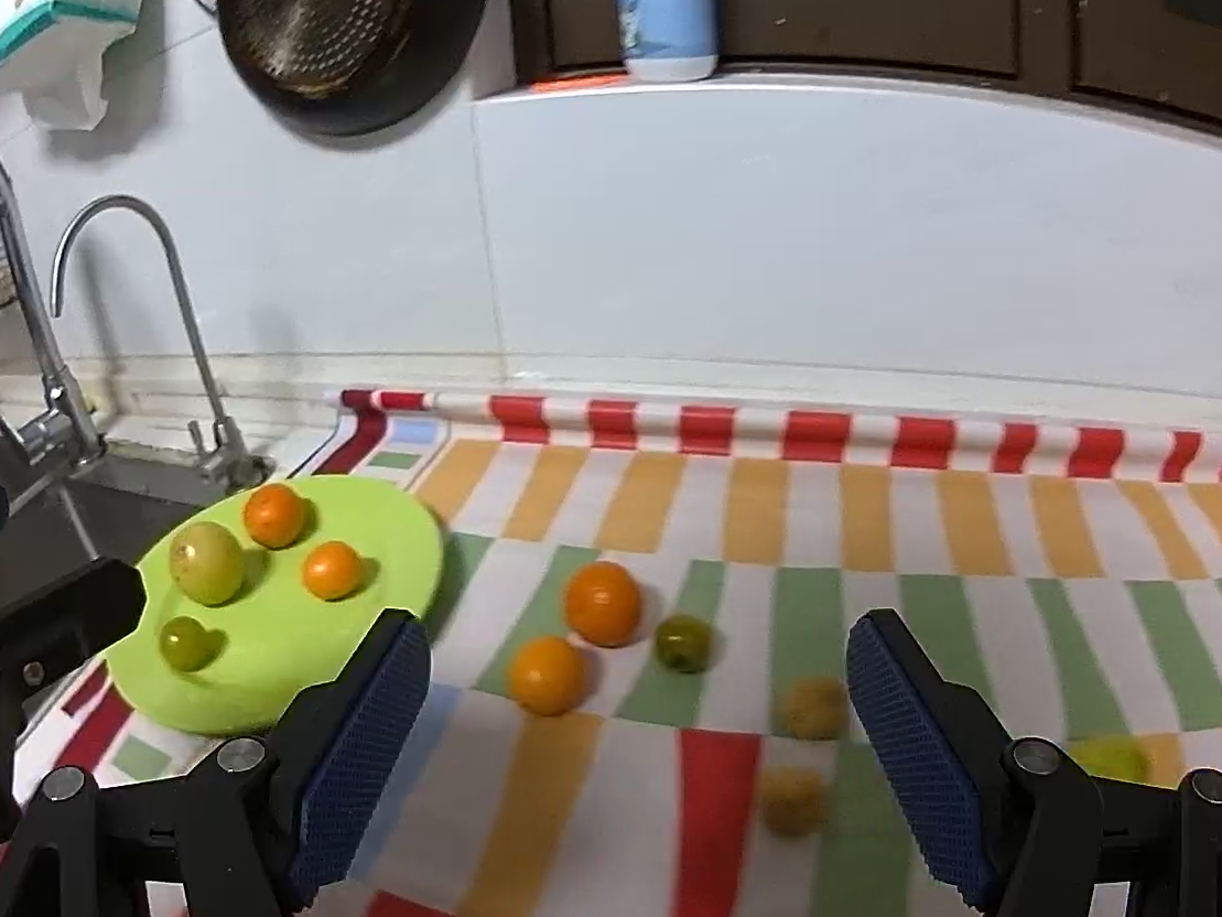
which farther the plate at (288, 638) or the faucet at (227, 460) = faucet
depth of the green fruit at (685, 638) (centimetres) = 29.9
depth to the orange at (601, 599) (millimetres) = 310
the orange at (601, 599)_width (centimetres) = 3.7
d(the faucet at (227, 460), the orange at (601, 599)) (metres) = 0.357
